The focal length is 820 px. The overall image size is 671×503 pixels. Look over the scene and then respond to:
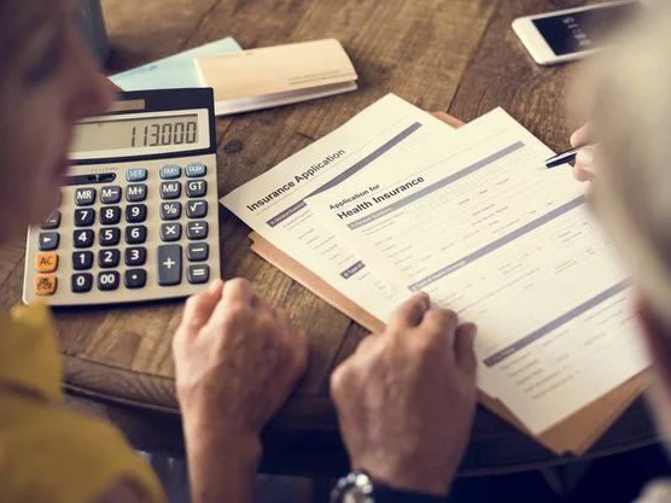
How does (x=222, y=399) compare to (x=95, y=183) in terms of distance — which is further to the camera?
(x=95, y=183)

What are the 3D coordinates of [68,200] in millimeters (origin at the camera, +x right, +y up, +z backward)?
(-240, 46, -734)

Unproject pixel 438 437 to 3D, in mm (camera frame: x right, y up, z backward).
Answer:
(76, -137, -599)

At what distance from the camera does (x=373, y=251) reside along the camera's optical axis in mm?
714

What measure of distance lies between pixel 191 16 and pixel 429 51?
29cm

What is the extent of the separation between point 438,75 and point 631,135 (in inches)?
20.5

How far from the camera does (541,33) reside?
926mm

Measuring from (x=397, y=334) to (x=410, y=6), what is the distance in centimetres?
51

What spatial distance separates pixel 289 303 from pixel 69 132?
257mm

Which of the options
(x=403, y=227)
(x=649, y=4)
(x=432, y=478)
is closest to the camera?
(x=649, y=4)

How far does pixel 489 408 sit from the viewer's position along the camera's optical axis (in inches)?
24.0

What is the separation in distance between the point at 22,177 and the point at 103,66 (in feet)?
1.60

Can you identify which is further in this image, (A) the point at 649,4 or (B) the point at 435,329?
(B) the point at 435,329

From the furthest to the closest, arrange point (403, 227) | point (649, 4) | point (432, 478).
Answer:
1. point (403, 227)
2. point (432, 478)
3. point (649, 4)

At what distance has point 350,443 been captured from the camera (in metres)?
0.62

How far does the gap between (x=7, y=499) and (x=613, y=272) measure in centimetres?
49

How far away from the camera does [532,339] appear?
65cm

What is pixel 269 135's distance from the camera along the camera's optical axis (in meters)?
0.83

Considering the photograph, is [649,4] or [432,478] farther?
[432,478]

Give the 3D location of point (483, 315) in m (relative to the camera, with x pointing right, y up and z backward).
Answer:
(0.12, -0.05, -0.67)

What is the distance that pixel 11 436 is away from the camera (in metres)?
0.46

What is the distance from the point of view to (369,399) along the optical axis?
0.61 meters

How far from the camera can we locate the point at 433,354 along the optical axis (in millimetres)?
616
